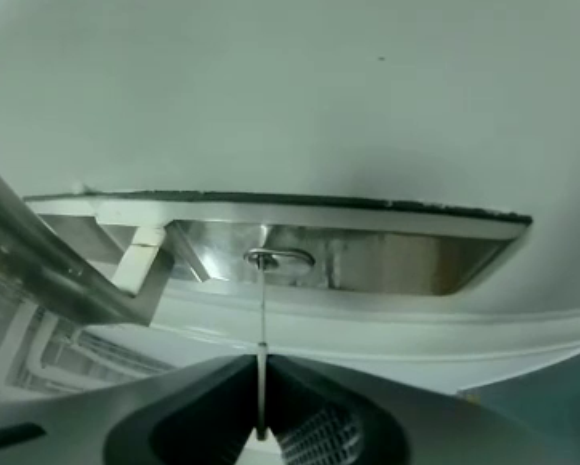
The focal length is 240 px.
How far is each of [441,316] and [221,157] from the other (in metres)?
0.228

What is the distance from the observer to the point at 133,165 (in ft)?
0.306

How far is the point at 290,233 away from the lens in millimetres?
104

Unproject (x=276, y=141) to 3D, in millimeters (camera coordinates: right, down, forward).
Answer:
(-4, -31, 81)

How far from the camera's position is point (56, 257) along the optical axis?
0.231ft

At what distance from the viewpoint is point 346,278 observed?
13.0cm

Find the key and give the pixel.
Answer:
[263, 384]

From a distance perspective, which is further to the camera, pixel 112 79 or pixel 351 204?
pixel 351 204

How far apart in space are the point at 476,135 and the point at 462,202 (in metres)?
0.031

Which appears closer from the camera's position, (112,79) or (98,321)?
(112,79)

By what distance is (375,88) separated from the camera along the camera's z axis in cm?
6.4

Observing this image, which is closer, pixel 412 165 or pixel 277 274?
pixel 412 165

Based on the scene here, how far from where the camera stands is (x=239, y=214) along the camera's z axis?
0.329 ft

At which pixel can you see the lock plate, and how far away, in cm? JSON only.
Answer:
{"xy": [391, 252], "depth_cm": 10.8}

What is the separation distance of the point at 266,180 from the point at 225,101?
0.034 metres

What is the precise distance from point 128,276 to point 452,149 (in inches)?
6.25

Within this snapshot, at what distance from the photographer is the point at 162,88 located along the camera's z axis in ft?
0.218

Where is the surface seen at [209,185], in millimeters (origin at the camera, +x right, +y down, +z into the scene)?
(-34, -20, 99)

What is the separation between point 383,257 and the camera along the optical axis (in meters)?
0.112

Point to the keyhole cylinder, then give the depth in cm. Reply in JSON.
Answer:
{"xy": [277, 258], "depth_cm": 12.7}
